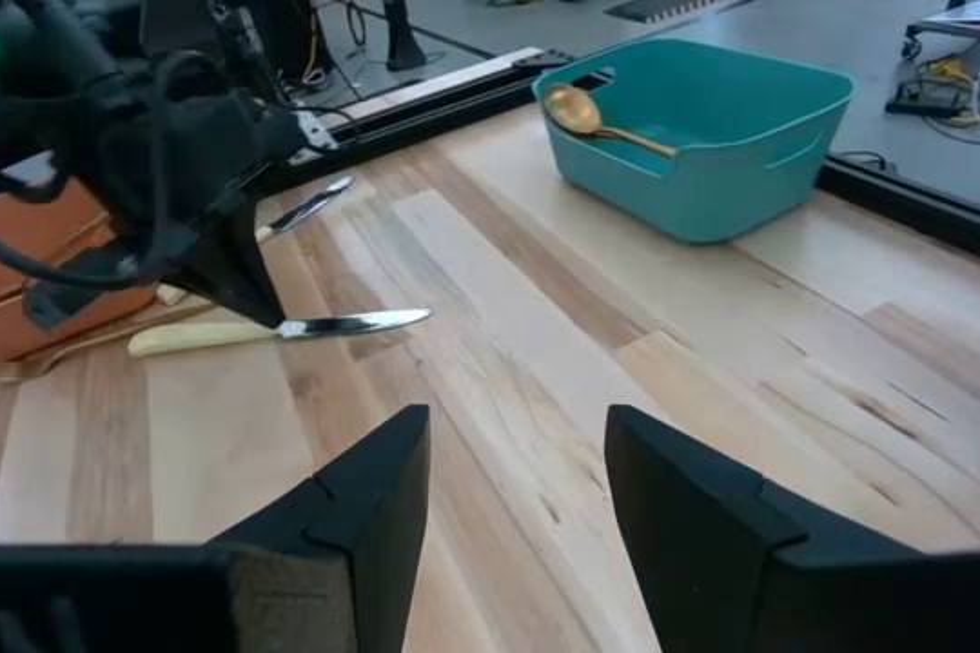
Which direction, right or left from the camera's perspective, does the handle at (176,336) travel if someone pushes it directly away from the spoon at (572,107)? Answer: left
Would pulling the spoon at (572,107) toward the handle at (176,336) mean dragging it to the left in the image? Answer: yes
